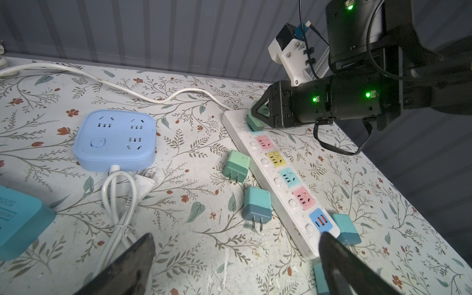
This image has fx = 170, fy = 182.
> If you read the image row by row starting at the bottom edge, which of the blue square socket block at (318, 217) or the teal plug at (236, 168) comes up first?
The blue square socket block
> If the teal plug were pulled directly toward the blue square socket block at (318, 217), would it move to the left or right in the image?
Right
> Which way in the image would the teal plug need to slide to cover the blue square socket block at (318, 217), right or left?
Right
